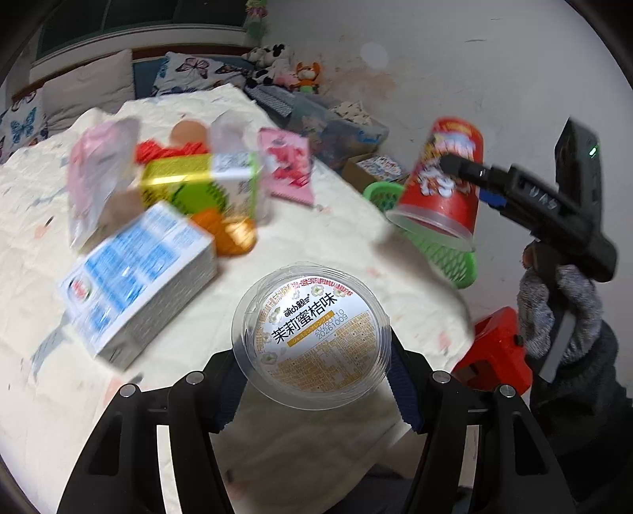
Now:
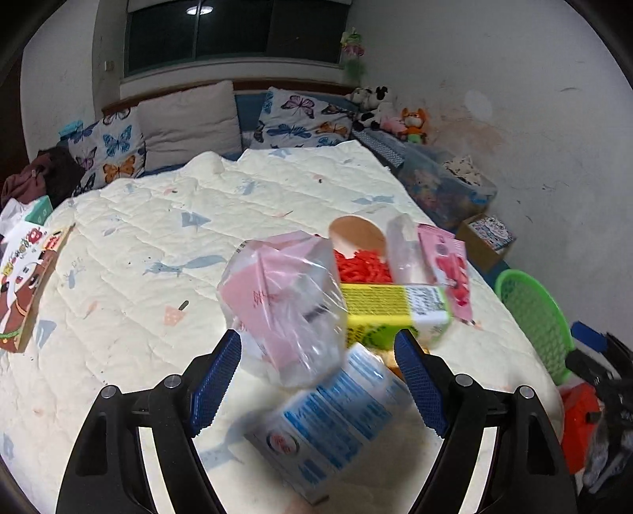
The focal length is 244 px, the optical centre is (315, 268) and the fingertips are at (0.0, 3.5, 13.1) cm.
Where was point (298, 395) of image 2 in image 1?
[101, 245]
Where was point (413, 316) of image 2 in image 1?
[212, 173]
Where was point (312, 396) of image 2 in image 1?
[112, 243]
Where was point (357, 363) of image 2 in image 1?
[156, 214]
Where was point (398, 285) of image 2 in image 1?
[209, 154]
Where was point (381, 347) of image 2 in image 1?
[190, 210]
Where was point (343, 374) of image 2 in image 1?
[140, 223]
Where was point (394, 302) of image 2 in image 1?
[198, 164]
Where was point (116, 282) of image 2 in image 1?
[7, 225]
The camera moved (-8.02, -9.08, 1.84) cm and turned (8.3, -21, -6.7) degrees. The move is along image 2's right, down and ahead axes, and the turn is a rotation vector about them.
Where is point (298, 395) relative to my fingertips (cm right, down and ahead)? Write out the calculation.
Match in image 1: (101, 245)
Lens distortion: too large to triangulate
Estimated depth ≈ 14.2 cm
Right of the camera ≈ -1.1 cm
Down from the camera ≈ 8.2 cm
Offset = (right, down, depth) − fingertips = (-1.1, 8.2, 14.2) − (0.0, 3.5, 13.1) = (-1.1, 4.7, 1.1) cm
Is that point where the fingertips would close? no
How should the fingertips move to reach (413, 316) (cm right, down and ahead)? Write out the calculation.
Match in image 1: (212, 173)
Lens distortion: too large to triangulate
Estimated depth ≈ 17.4 cm
Right of the camera ≈ 7.5 cm
Down from the camera ≈ 3.7 cm
Offset = (right, down, depth) − fingertips = (7.5, 3.7, 17.4) − (0.0, 3.5, 13.1) = (7.5, 0.2, 4.3) cm
Is that point where the fingertips would close? no
